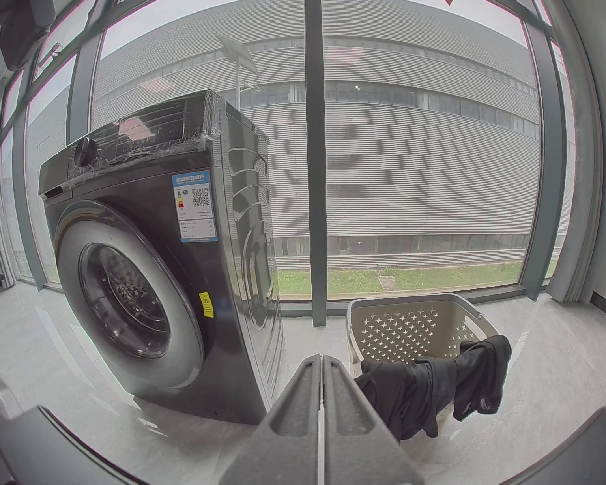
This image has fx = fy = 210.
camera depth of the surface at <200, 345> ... 33cm
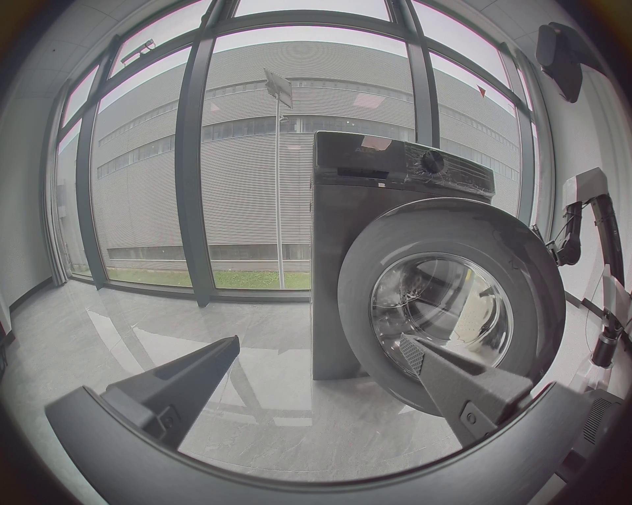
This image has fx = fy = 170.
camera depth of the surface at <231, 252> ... 108cm
